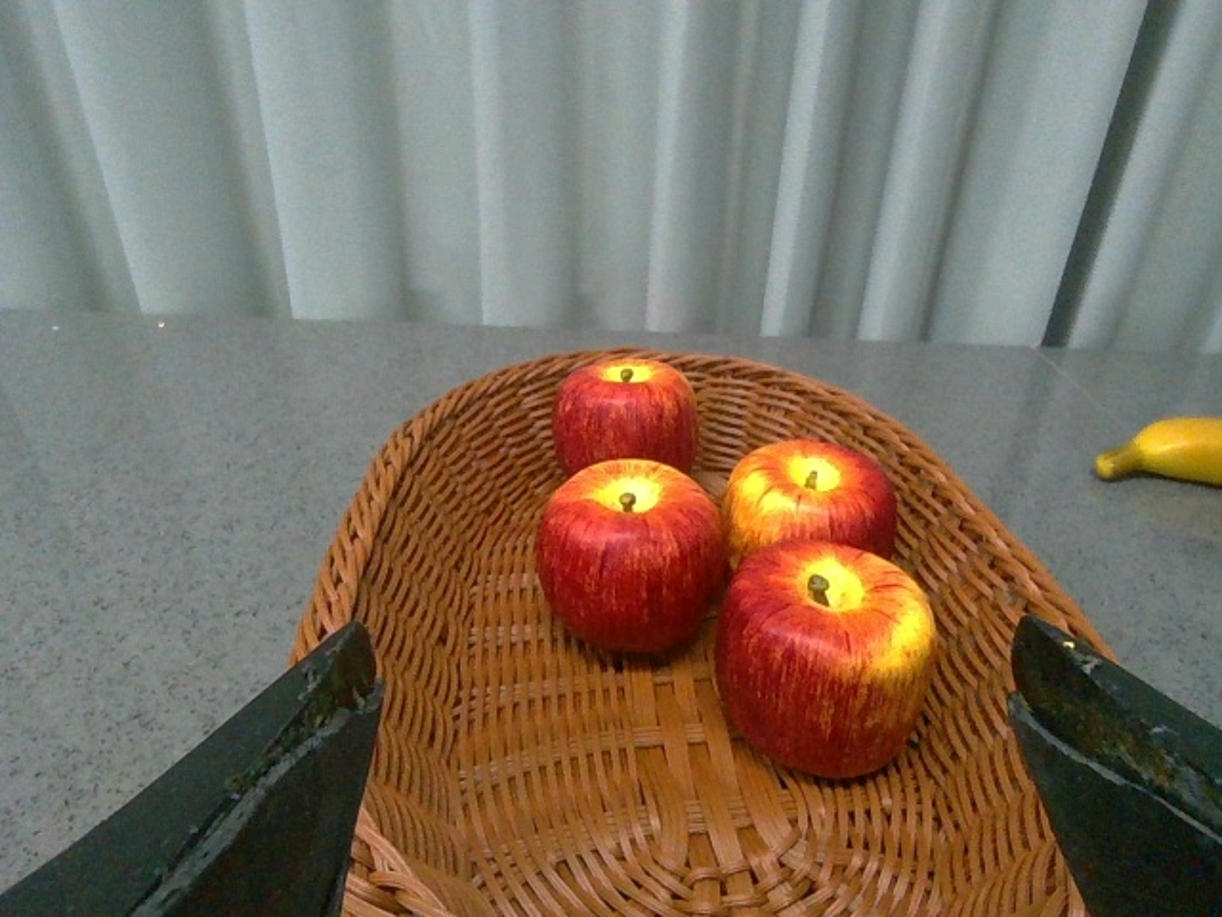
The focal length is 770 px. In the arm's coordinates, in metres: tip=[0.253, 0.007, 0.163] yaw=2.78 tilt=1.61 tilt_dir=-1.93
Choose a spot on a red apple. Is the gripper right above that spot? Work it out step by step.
Red apple: at (621, 409)
Spot straight below the gripper: below the image
Offset right in the image: about -0.001 m
Offset up in the image: about 0.233 m
Image right, in the arm's axes = (cos(yaw), sin(yaw)) = (cos(2.78), sin(2.78)) = (-0.935, 0.354)
Image up, in the arm's axes = (-sin(yaw), cos(yaw)) = (-0.354, -0.935)
Move = offset right * image right + offset up * image up = -0.001 * (-0.935, 0.354) + 0.233 * (-0.354, -0.935) = (-0.082, -0.218) m
Target = tip + move = (0.253, 0.007) + (-0.082, -0.218) = (0.171, -0.211) m
Length of the move = sqrt((-0.082)^2 + (-0.218)^2) = 0.233 m
Lined up (within 0.02 m)? 0.233 >= 0.02, so no
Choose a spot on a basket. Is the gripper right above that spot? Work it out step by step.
Basket: at (554, 774)
Spot straight below the gripper: below the image
Offset right in the image: about -0.023 m
Offset up in the image: about 0.091 m
Image right, in the arm's axes = (cos(yaw), sin(yaw)) = (cos(2.78), sin(2.78)) = (-0.935, 0.354)
Image up, in the arm's axes = (-sin(yaw), cos(yaw)) = (-0.354, -0.935)
Move = offset right * image right + offset up * image up = -0.023 * (-0.935, 0.354) + 0.091 * (-0.354, -0.935) = (-0.011, -0.093) m
Target = tip + move = (0.253, 0.007) + (-0.011, -0.093) = (0.242, -0.086) m
Length of the move = sqrt((-0.011)^2 + (-0.093)^2) = 0.094 m
Lined up (within 0.02 m)? 0.094 >= 0.02, so no
